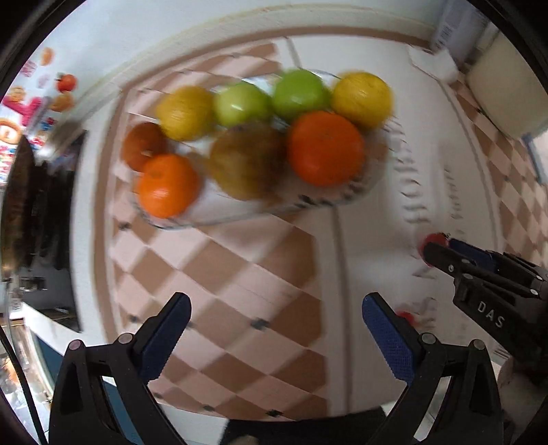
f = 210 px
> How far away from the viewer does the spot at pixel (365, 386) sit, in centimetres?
16.5 cm
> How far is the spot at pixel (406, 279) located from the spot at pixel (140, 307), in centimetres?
29.7 cm
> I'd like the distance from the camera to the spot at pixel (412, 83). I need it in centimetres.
19.1 cm
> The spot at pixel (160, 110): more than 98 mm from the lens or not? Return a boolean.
true
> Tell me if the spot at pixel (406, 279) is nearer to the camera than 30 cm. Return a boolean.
true
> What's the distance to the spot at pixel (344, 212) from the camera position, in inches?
7.4 in
